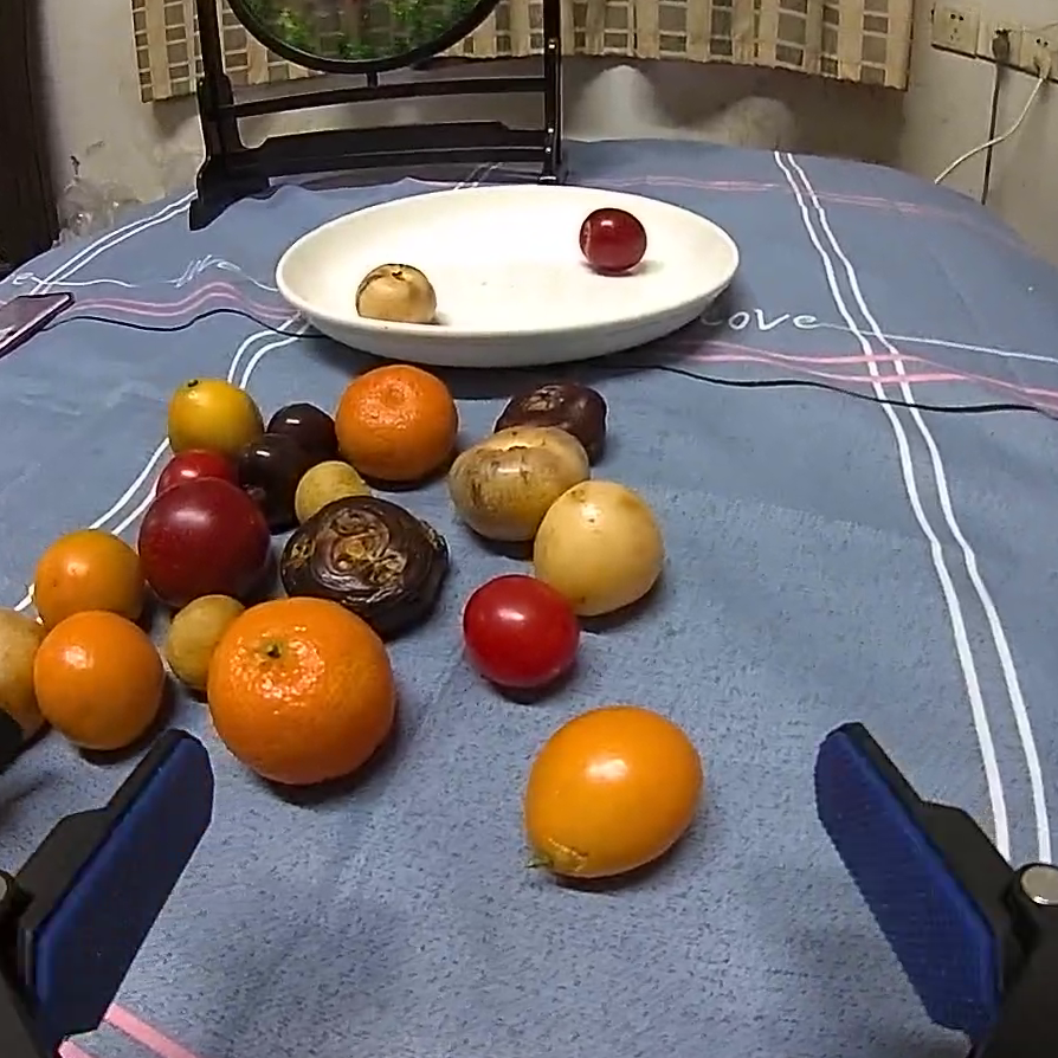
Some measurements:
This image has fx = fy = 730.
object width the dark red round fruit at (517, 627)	3 centimetres
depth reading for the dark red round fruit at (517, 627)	18 centimetres
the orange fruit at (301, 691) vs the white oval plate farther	the white oval plate
